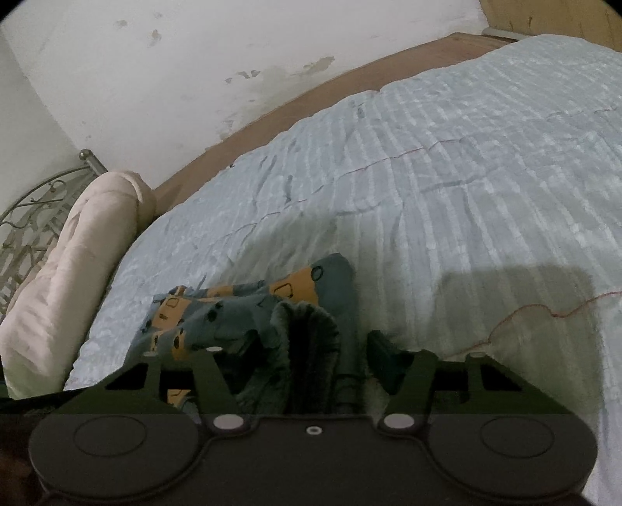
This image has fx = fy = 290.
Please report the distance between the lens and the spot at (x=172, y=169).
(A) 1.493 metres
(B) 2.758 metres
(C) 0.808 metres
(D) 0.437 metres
(A) 1.493 metres
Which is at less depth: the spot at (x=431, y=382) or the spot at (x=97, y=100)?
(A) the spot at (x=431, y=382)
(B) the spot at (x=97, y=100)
(A) the spot at (x=431, y=382)
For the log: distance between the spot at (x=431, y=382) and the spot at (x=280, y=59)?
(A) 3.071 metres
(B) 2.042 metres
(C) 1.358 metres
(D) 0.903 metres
(C) 1.358 metres
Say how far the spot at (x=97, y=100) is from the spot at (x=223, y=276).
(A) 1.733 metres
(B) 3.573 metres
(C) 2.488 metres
(A) 1.733 metres
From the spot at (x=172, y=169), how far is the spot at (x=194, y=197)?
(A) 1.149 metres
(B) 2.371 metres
(A) 1.149 metres
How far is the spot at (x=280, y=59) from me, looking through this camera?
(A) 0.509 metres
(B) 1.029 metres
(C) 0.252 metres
(B) 1.029 metres
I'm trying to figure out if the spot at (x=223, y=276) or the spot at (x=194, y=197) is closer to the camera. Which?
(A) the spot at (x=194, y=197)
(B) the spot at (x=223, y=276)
(B) the spot at (x=223, y=276)
